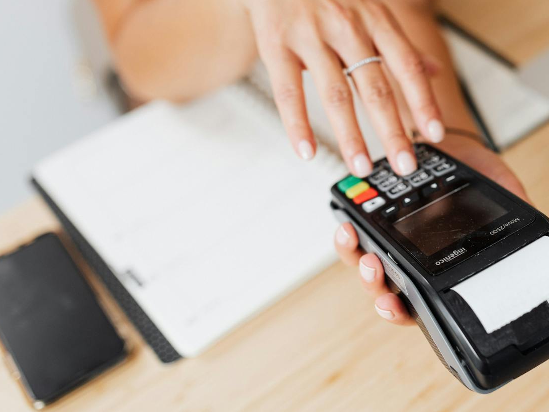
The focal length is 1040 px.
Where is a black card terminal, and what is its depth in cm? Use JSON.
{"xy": [460, 250], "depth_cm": 54.4}
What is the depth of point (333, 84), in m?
0.606
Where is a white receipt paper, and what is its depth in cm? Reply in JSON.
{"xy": [523, 283], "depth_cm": 52.3}
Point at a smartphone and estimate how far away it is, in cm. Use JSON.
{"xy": [47, 319], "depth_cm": 64.6}
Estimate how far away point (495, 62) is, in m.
0.788
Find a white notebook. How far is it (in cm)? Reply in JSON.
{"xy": [226, 197], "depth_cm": 69.9}
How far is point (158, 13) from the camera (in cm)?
74.3
